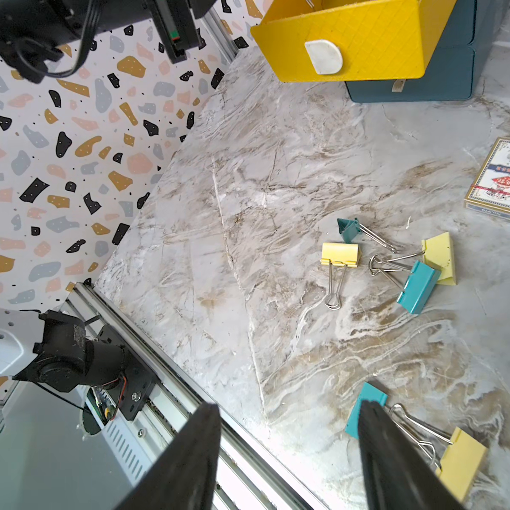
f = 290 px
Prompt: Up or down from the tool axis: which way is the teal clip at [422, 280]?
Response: down

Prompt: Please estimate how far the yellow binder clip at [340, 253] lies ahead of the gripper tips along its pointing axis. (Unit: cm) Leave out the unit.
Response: 27.5

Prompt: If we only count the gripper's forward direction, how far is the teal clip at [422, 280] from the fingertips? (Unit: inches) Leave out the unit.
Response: 7.9

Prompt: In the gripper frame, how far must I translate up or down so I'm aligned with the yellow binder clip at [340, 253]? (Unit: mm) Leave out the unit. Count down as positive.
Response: 81

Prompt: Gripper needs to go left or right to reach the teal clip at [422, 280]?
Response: right

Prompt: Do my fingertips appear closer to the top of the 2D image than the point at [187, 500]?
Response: yes

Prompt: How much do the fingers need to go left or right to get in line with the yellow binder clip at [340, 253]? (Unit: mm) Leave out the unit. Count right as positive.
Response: 63

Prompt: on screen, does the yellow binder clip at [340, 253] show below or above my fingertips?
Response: above

